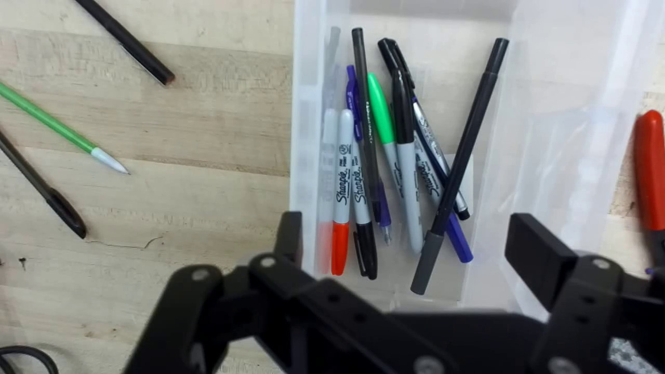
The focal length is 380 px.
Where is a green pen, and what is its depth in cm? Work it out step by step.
Position in the image: (377, 99)
Opposite edges: (370, 72), (403, 197)
Apparent size = sqrt((403 - 370)^2 + (197 - 72)^2) = 129 px
True size ≈ 9.3 cm
Depth = focal length * true size / apparent size = 380 * 9.3 / 129 = 27.4 cm
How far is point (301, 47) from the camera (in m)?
0.163
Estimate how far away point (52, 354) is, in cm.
37.8
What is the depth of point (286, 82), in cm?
28.4
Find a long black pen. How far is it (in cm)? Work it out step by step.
Position in the image: (488, 81)
Opposite edges: (416, 293), (501, 38)
Apparent size = sqrt((501 - 416)^2 + (293 - 38)^2) = 269 px
True size ≈ 19.2 cm
Depth = focal length * true size / apparent size = 380 * 19.2 / 269 = 27.1 cm
